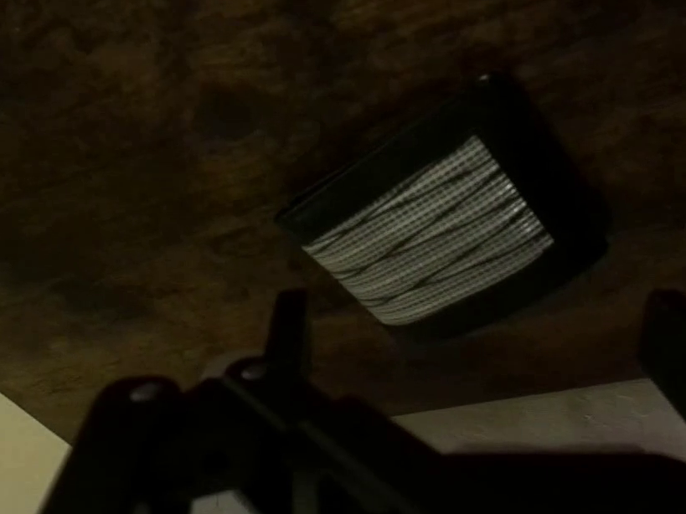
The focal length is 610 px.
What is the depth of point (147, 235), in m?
0.308
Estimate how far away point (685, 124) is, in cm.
23.1
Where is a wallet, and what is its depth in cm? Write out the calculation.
Position in the image: (430, 236)
Opposite edges: (349, 292), (565, 152)
Size in the image = sqrt((565 - 349)**2 + (292 - 152)**2) = 257 px
Real size ~ 10.9 cm
Depth = focal length * real size / size in the image = 610 * 10.9 / 257 = 25.9 cm
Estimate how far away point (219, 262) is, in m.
0.314
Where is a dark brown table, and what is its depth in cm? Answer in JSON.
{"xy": [75, 136], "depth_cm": 27.2}
